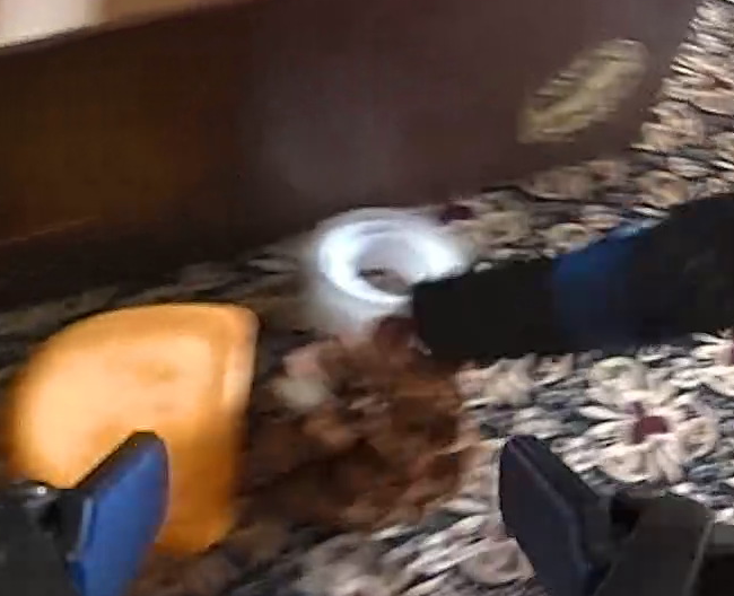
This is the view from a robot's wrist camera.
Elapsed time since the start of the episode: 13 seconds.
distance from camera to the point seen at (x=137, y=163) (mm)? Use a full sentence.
The camera is separated from the point seen at (x=137, y=163) by 183 millimeters.
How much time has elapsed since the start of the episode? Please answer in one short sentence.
The elapsed time is 13 seconds.
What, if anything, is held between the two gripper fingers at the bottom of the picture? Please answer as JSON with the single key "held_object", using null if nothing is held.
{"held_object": null}
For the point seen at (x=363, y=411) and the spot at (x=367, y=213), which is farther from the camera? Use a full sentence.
Checking the point seen at (x=363, y=411) against the spot at (x=367, y=213), the farther from the camera turns out to be the spot at (x=367, y=213).
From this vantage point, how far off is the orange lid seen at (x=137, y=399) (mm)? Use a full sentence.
From where the picture was taken, the orange lid seen at (x=137, y=399) is about 192 millimeters away.
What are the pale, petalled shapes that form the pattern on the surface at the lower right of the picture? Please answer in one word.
Flowers
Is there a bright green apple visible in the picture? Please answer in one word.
No
